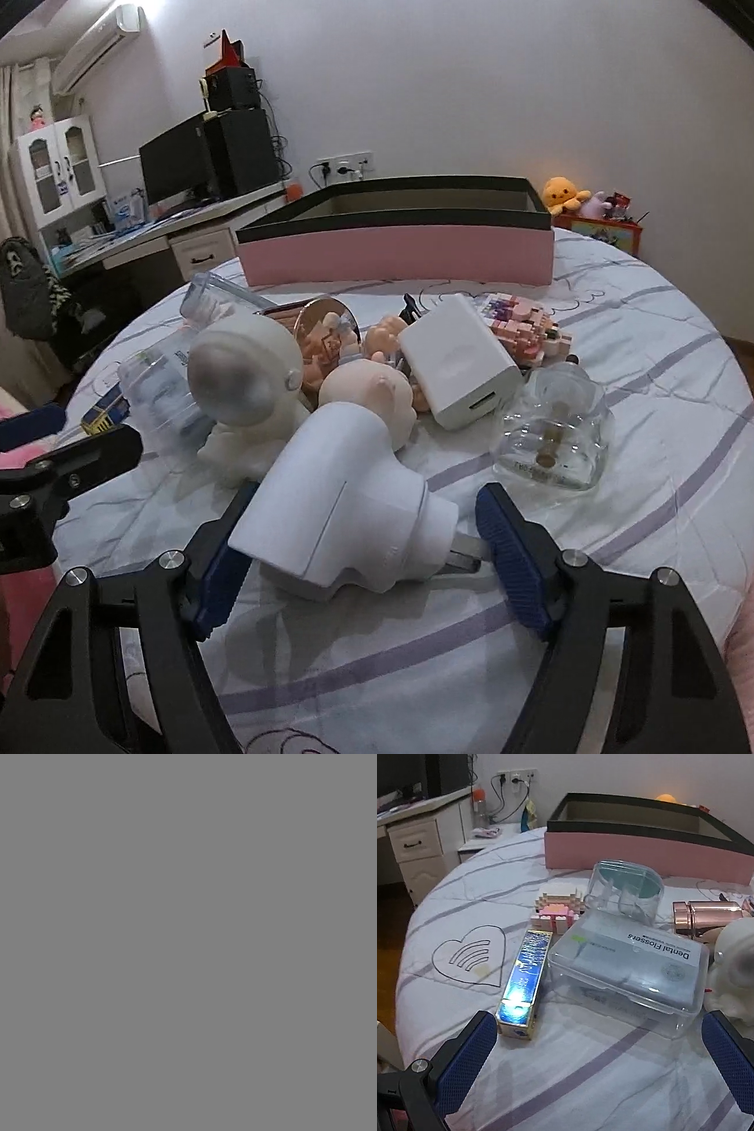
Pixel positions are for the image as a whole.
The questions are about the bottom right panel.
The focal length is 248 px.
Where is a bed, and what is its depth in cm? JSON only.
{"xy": [603, 1099], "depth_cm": 10.1}
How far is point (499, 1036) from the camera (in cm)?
12.2
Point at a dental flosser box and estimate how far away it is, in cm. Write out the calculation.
Pixel: (627, 966)
Opposite edges: (554, 944), (703, 996)
Apparent span = √((703 − 554)² + (996 − 944)²) = 158 px
Actual span ≈ 8.7 cm
Depth = focal length × actual span / apparent span = 248 × 8.7 / 158 = 13.7 cm
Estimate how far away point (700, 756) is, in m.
1.054
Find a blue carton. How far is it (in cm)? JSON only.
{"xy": [525, 982], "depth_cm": 13.8}
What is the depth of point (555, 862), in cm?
27.6
